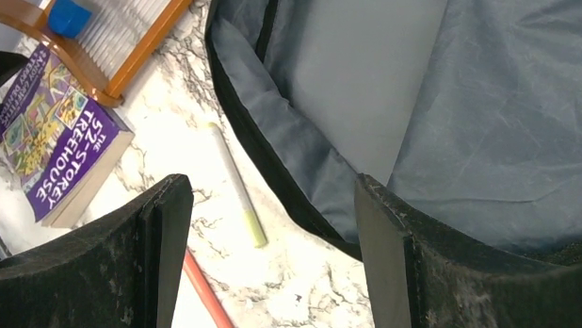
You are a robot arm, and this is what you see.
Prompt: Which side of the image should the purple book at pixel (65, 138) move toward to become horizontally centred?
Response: right

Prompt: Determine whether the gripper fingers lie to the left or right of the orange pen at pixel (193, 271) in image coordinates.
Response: right

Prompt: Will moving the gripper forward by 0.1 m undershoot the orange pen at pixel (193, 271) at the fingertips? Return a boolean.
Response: false

